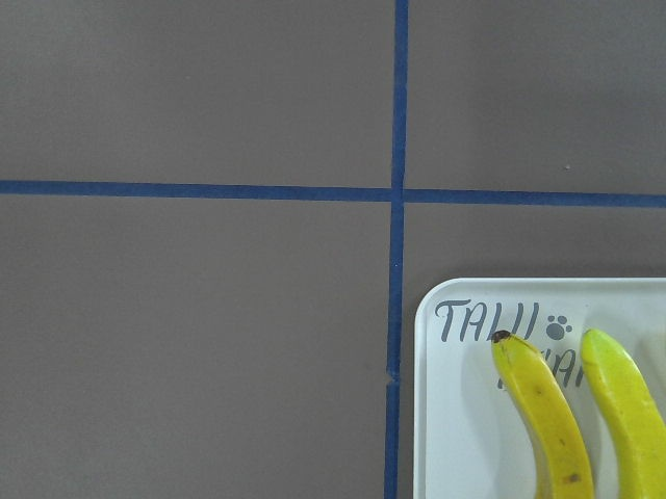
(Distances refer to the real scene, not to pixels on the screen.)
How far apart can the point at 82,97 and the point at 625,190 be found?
407mm

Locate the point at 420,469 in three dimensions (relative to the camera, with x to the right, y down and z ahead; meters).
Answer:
(0.064, 0.160, 0.357)

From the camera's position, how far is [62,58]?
346 millimetres

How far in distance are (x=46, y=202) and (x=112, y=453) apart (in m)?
0.189

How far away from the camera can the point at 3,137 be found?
13.59 inches

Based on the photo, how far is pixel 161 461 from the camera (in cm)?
35.4

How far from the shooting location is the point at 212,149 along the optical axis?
1.153 feet

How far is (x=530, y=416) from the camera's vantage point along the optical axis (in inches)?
13.03

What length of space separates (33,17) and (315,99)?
0.689ft

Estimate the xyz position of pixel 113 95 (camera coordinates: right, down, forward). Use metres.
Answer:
(-0.158, -0.113, 0.348)

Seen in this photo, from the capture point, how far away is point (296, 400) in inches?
14.07

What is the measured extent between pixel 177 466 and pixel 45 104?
10.99 inches

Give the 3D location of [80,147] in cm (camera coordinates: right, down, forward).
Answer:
(-18.2, -7.6, 34.7)

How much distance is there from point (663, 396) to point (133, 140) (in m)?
0.439

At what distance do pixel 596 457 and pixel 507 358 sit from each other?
11.8cm

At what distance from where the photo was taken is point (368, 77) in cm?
35.5

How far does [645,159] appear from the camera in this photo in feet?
1.197

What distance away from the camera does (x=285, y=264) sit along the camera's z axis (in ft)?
1.166
